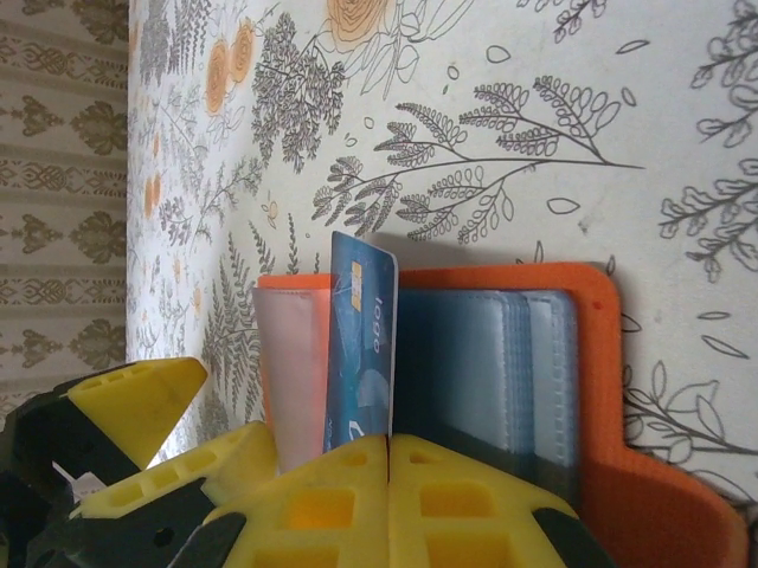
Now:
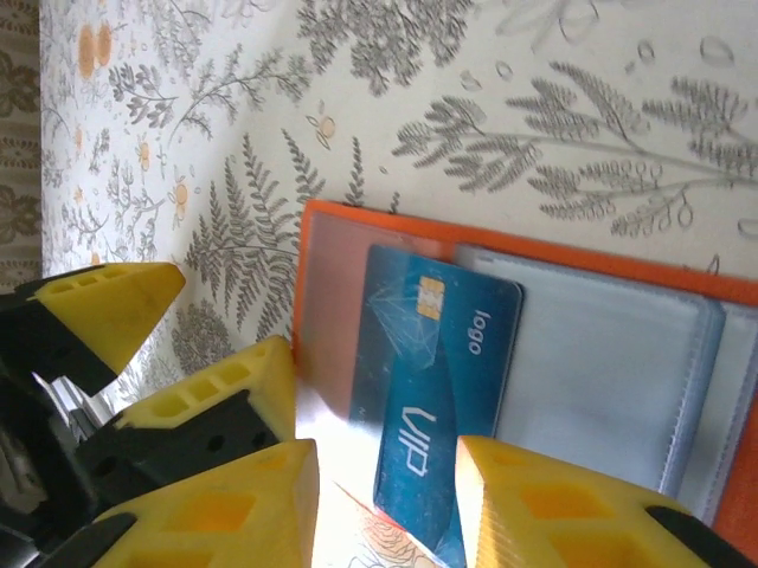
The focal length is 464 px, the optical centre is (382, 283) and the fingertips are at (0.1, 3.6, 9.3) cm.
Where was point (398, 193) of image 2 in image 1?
[318, 253]
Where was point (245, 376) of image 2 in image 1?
[209, 463]
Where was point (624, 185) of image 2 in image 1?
[460, 194]
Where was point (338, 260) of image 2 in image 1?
[282, 326]
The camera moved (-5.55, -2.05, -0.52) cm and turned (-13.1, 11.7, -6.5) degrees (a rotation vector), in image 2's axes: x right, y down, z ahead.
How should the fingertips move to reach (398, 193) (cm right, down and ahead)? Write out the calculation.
Match in image 1: (318, 253)
Lens distortion: small
Corrected for the turn = (318, 253) rotated by (13.1, -11.7, 6.5) degrees = (222, 125)
Disparity in x = 222 - 398 = -176 px
Pixels from centre = 222 - 382 = -160 px
Depth = (focal length * move right - pixels from centre * move ahead) / disparity = (464 * (-5.55) - (-160) * (-0.52)) / (-176) = (-2575.2 - 83.2) / (-176) = -2658.4 / (-176) = 15.1 cm
Right of the camera = (x - centre x) * depth / focal length = (398 - 382) * 15.1 / 464 = 0.5 cm
Down from the camera = (y - centre y) * depth / focal length = (193 - 283) * 15.1 / 464 = -2.9 cm
From the fingertips = (right, down, depth) - fingertips = (0.5, -2.9, 15.1) - (0.1, 3.6, 9.3) = (0.4, -6.5, 5.8) cm
Would closing now pinch that exact spot? no
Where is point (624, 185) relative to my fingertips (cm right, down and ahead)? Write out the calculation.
Match in image 1: (460, 194)
Lens distortion: small
Corrected for the turn = (460, 194) rotated by (13.1, -11.7, 6.5) degrees = (383, 84)
Disparity in x = 383 - 624 = -241 px
Pixels from centre = 383 - 382 = 1 px
Depth = (focal length * move right - pixels from centre * move ahead) / disparity = (464 * (-5.55) - 1 * (-0.52)) / (-241) = (-2575.2 - (-0.52)) / (-241) = -2574.68 / (-241) = 10.7 cm
Right of the camera = (x - centre x) * depth / focal length = (624 - 382) * 10.7 / 464 = 5.6 cm
Down from the camera = (y - centre y) * depth / focal length = (185 - 283) * 10.7 / 464 = -2.3 cm
From the fingertips = (right, down, depth) - fingertips = (5.6, -2.3, 10.7) - (0.1, 3.6, 9.3) = (5.5, -5.9, 1.4) cm
Would closing now pinch that exact spot? no
